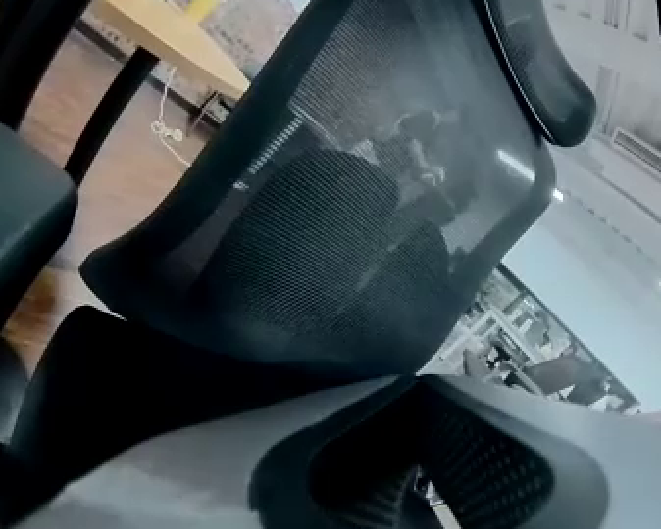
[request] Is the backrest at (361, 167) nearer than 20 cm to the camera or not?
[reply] No
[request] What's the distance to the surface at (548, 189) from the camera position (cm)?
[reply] The camera sees the surface at (548, 189) at a depth of 39.8 cm.
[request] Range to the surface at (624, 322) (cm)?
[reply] The camera is separated from the surface at (624, 322) by 245.5 cm.
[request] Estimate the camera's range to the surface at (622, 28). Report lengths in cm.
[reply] From where the picture was taken, the surface at (622, 28) is about 96.9 cm away.
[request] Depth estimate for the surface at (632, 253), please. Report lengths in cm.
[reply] The range from the camera to the surface at (632, 253) is 244.8 cm.
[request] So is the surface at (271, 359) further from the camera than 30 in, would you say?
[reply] No
